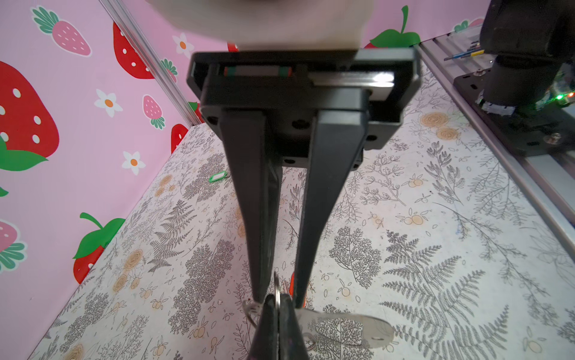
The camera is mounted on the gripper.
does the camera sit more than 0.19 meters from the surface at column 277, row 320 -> no
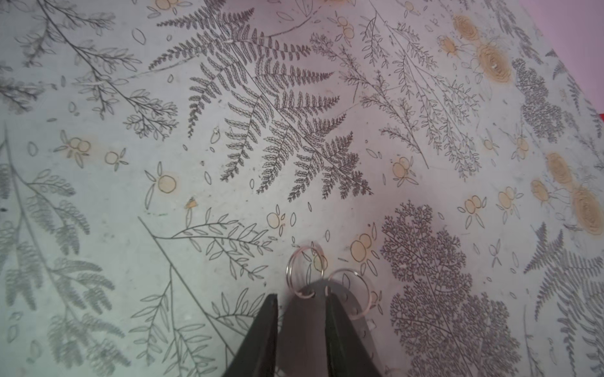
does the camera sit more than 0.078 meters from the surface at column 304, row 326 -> yes
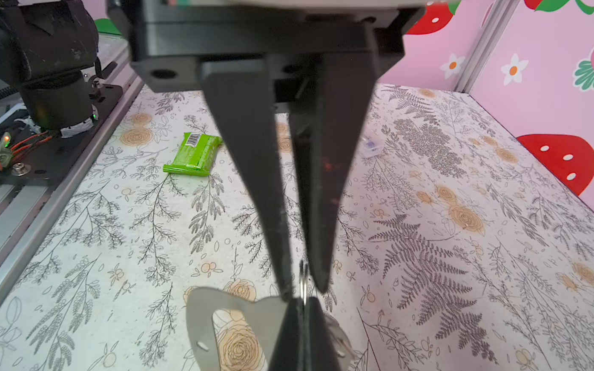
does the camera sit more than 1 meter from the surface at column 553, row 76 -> no
